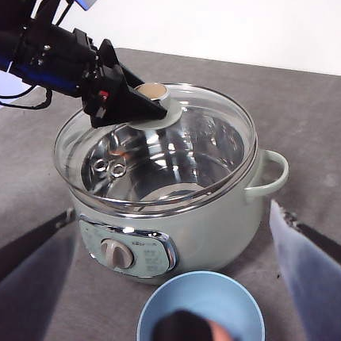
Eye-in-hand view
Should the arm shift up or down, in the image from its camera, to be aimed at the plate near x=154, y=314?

Down

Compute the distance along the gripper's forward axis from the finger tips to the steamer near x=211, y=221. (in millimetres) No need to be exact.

201 millimeters

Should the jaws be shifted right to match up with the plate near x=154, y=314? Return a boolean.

False

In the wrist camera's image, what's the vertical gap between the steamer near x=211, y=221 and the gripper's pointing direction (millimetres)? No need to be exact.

130 millimeters down

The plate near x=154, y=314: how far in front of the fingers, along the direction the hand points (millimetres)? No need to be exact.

168 millimeters

